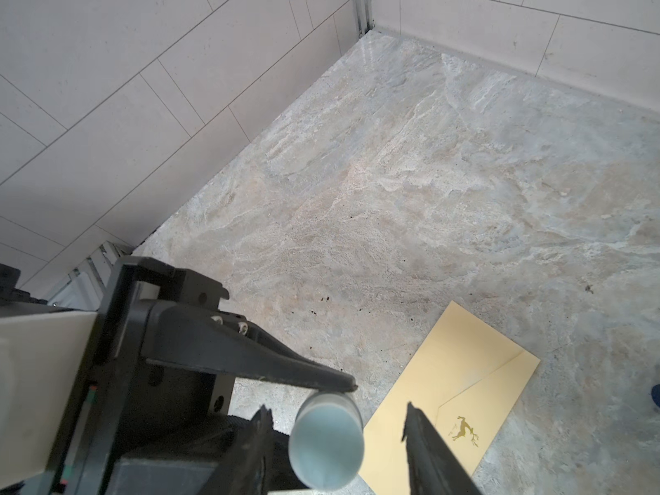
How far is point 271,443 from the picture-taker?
0.086 m

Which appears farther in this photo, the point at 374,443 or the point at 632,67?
the point at 632,67

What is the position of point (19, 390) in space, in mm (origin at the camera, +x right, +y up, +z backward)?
(-92, -39, -82)

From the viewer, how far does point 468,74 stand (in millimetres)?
527

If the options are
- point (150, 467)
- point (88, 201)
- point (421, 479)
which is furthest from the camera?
point (88, 201)

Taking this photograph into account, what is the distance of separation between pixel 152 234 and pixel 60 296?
0.196 metres

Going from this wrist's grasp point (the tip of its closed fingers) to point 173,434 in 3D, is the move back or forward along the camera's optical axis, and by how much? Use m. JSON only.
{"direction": "forward", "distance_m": 0.021}

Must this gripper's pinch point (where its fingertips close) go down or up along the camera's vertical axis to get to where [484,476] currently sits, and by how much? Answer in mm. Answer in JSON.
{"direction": "down", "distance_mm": 165}

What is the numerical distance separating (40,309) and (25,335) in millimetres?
37

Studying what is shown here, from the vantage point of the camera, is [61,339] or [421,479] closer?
[421,479]

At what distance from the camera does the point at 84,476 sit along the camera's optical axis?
0.294ft

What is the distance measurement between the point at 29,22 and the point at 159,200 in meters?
0.277

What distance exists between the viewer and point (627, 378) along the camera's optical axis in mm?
275

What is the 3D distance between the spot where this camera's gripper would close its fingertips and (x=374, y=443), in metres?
0.267

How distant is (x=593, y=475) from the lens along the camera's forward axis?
0.248m

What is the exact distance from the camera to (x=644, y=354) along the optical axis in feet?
0.918

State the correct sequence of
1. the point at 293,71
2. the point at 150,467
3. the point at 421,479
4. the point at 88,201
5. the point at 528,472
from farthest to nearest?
the point at 293,71 → the point at 88,201 → the point at 528,472 → the point at 150,467 → the point at 421,479

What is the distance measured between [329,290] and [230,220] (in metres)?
0.235

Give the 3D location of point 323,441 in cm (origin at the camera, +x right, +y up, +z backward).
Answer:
(-0.2, -5.7, -8.4)

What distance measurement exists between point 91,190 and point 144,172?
8.8cm

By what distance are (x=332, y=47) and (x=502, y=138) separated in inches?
18.15

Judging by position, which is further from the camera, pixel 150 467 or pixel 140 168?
pixel 140 168

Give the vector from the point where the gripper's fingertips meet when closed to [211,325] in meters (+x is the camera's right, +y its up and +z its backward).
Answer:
(-0.047, 0.028, -0.017)

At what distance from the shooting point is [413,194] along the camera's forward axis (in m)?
0.440

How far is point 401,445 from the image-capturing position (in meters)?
0.296

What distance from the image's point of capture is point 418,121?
0.506m

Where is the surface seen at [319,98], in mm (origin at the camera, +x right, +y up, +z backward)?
(-22, 288, -602)
